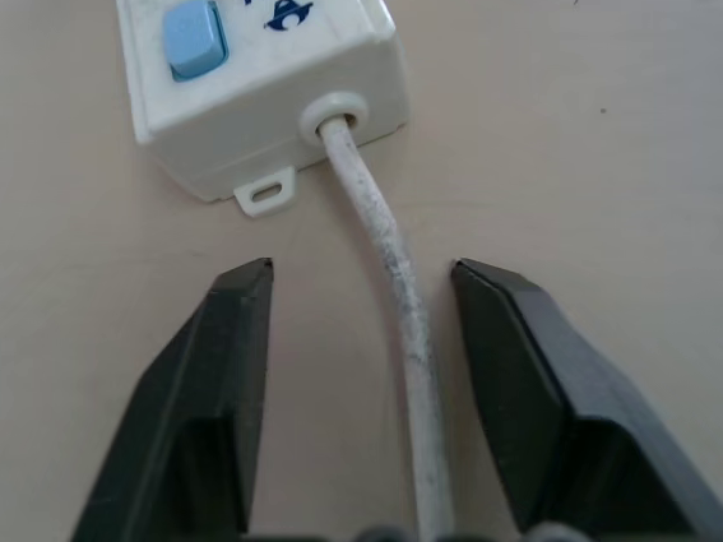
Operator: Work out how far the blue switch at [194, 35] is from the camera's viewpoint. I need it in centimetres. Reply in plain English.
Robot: The z-distance from the camera to the blue switch at [194, 35] is 10.2 centimetres.
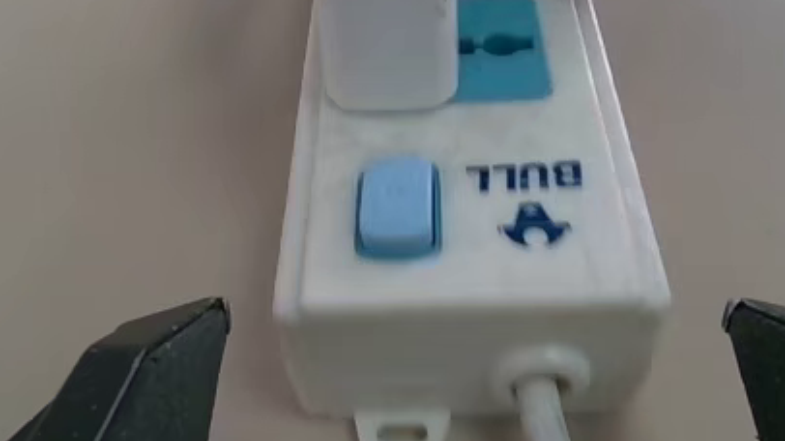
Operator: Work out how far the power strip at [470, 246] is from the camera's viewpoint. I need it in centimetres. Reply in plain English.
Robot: The z-distance from the camera to the power strip at [470, 246] is 11.0 centimetres.
